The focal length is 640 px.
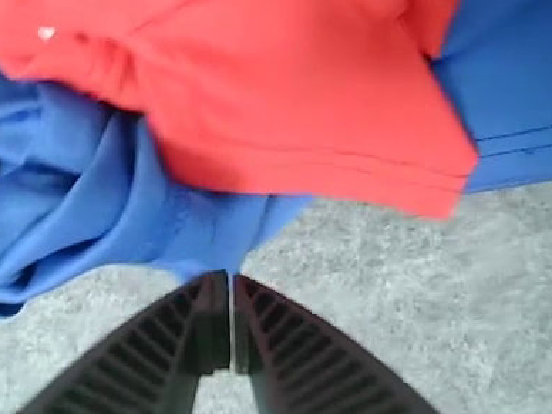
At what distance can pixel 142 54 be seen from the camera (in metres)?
0.17

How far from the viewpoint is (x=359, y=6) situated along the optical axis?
0.17 meters

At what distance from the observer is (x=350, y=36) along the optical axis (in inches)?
7.00

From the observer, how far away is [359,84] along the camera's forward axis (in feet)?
0.62

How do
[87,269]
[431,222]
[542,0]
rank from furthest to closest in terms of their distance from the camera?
[431,222], [542,0], [87,269]

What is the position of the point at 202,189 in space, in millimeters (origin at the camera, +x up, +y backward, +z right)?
(5, -186, -21)

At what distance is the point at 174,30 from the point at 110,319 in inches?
4.98

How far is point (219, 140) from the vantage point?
182 millimetres

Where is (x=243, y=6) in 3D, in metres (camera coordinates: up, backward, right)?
(0.054, -0.171, -0.009)

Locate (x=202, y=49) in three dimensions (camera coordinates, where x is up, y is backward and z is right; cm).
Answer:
(4.3, -17.2, -2.0)

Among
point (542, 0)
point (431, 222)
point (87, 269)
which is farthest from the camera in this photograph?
point (431, 222)

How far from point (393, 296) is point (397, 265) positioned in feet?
0.04

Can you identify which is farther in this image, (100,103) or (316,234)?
(316,234)

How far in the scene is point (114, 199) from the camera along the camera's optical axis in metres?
0.16

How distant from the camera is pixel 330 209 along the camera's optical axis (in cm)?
23.2

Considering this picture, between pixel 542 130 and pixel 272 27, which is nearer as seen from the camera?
pixel 272 27

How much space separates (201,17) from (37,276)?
0.08 m

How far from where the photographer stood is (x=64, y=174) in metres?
0.17

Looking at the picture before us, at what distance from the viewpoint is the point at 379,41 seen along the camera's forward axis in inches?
7.18

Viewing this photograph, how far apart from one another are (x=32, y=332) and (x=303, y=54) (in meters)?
0.16

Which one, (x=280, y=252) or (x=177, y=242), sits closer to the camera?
(x=177, y=242)

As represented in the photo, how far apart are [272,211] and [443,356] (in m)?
0.09

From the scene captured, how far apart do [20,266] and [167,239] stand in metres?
0.04
